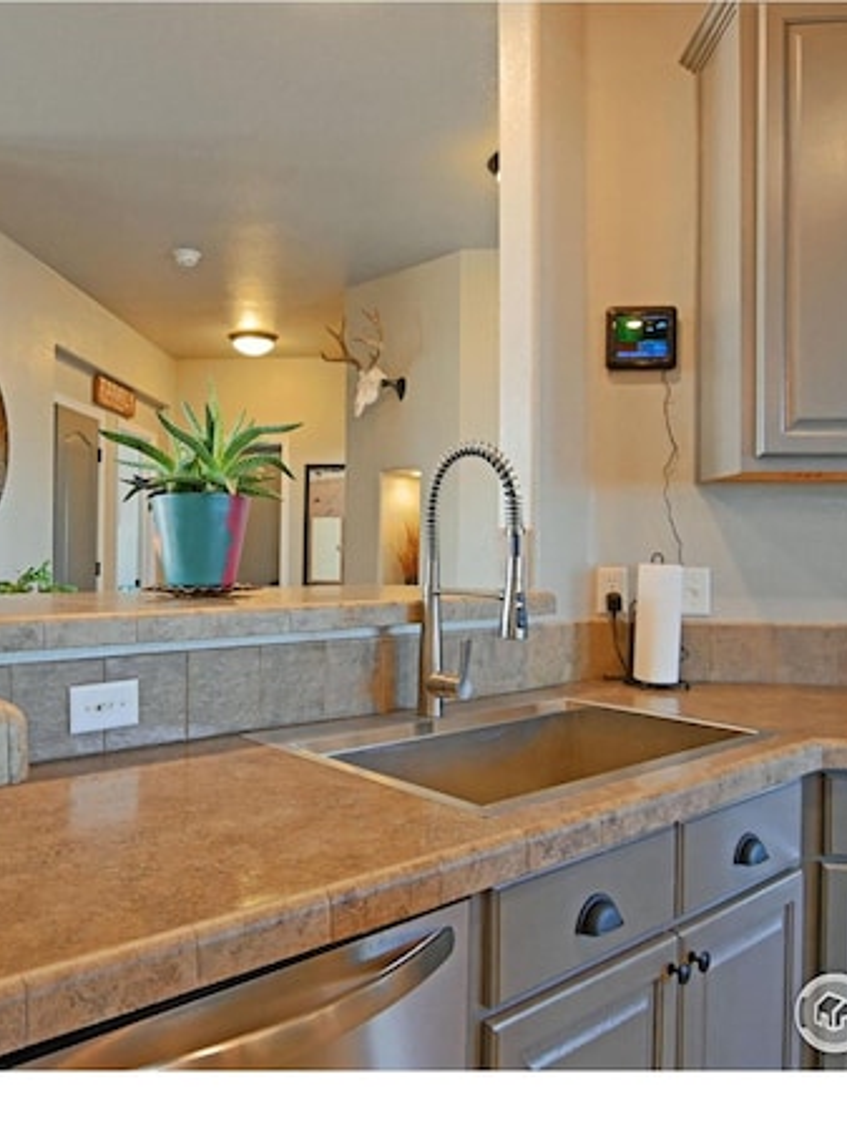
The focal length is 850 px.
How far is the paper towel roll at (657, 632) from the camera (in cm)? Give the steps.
Opposite edges: (660, 562), (655, 687)
True size ≈ 28.8 cm
Size in pixels = √((660 − 655)² + (687 − 562)²) = 125 px
Depth = focal length × true size / size in pixels = 850 × 28.8 / 125 = 195.8 cm
